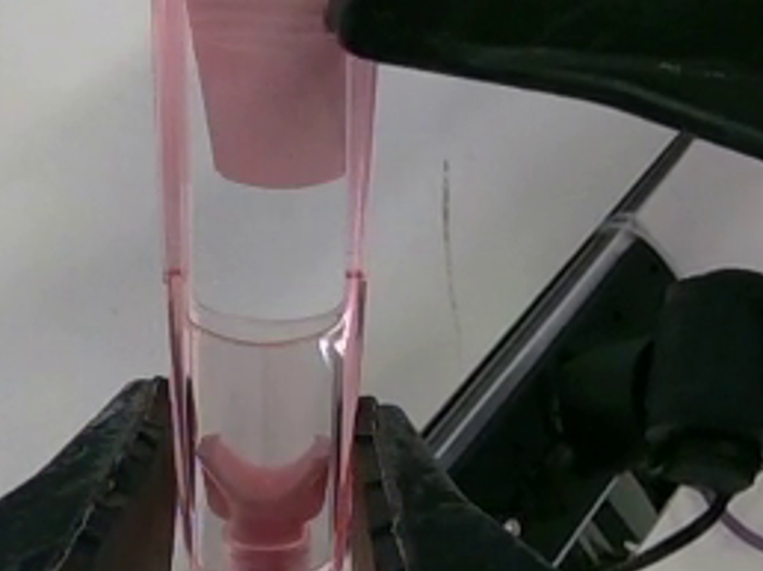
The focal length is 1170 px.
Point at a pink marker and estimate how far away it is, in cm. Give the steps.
Location: (267, 113)
Endpoints: (161, 130), (371, 130)
Apparent span = 371 − 161 = 210 px
True span ≈ 2.5 cm
Distance from the camera = focal length × true span ÷ apparent span = 1170 × 2.5 ÷ 210 = 13.9 cm
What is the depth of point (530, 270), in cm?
59.8
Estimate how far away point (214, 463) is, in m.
0.149
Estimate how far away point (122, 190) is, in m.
0.488
